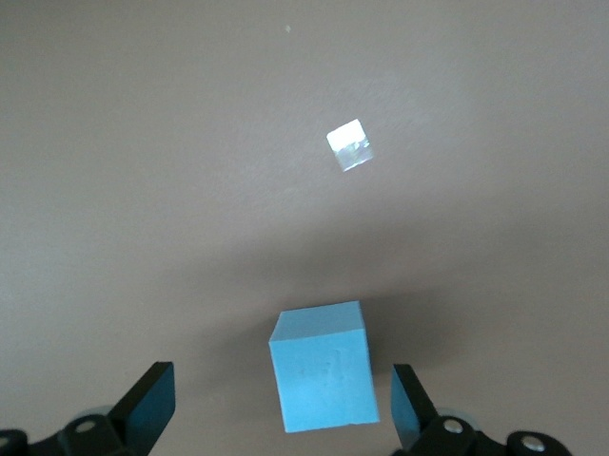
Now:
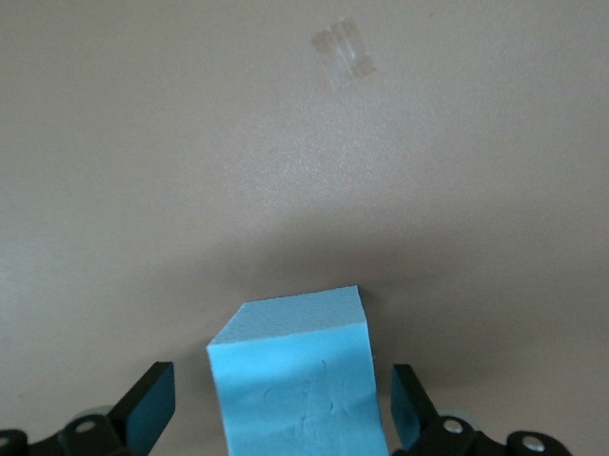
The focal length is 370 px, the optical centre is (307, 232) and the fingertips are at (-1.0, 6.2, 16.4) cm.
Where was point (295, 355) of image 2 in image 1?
[320, 348]
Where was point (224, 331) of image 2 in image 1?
[275, 331]
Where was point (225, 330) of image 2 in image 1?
[276, 330]
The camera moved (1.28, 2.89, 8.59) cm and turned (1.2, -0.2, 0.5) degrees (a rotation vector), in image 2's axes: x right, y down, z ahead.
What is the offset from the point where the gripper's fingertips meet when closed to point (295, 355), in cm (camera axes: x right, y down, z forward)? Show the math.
Match in image 1: (320, 348)
Lens distortion: small
Without the rotation = (320, 348) rotated by (-1.2, 0.2, -0.5) degrees = (322, 356)
Disparity in x = 322 - 295 = 27 px
Pixels from centre = 322 - 307 = 15 px
Depth = (focal length * move right - pixels from centre * move ahead) / disparity = (370 * 1.28 - 15 * 8.59) / 27 = (473.6 - 128.85) / 27 = 344.75 / 27 = 12.8 cm
Right of the camera = (x - centre x) * depth / focal length = (295 - 307) * 12.8 / 370 = -0.4 cm
Down from the camera = (y - centre y) * depth / focal length = (355 - 232) * 12.8 / 370 = 4.3 cm
Offset = (right, down, depth) - fingertips = (-0.4, 4.3, 12.8) - (-1.0, 6.2, 16.4) = (0.6, -1.9, -3.6) cm
Would closing now pinch that exact spot? no
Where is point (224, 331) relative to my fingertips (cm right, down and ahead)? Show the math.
Match in image 1: (275, 331)
Lens distortion: small
Without the rotation = (275, 331) rotated by (-1.2, 0.2, -0.5) degrees = (277, 340)
Disparity in x = 277 - 224 = 53 px
Pixels from centre = 277 - 307 = -30 px
Depth = (focal length * move right - pixels from centre * move ahead) / disparity = (370 * 1.28 - (-30) * 8.59) / 53 = (473.6 - (-257.7)) / 53 = 731.3 / 53 = 13.8 cm
Right of the camera = (x - centre x) * depth / focal length = (224 - 307) * 13.8 / 370 = -3.1 cm
Down from the camera = (y - centre y) * depth / focal length = (331 - 232) * 13.8 / 370 = 3.7 cm
Offset = (right, down, depth) - fingertips = (-3.1, 3.7, 13.8) - (-1.0, 6.2, 16.4) = (-2.1, -2.5, -2.6) cm
Would closing now pinch that exact spot? no
